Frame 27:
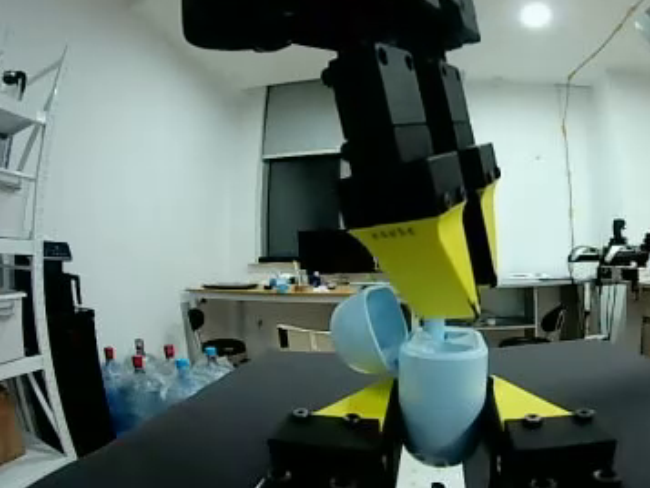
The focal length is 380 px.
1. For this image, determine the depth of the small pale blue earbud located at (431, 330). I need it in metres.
0.11 m
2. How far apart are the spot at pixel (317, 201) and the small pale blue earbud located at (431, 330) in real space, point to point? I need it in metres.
3.18 m
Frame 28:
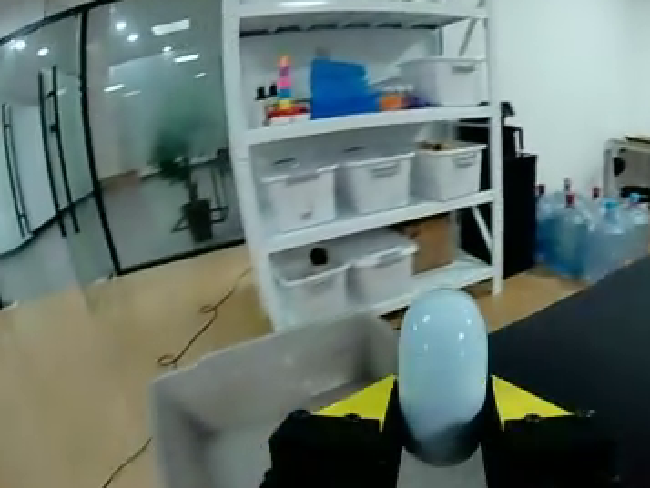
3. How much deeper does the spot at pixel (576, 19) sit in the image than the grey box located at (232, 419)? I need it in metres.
1.54 m
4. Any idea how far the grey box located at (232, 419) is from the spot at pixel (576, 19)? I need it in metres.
2.94 m
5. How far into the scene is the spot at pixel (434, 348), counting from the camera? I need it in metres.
0.10 m
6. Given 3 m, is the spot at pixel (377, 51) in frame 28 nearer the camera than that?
yes
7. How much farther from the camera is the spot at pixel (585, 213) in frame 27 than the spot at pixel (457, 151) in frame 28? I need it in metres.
0.97 m
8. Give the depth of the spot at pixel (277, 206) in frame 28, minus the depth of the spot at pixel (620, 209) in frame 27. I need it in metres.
-0.75 m
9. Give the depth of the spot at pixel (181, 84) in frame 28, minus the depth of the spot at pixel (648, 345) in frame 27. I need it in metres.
1.26 m
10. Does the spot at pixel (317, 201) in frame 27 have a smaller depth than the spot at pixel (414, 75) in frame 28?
no
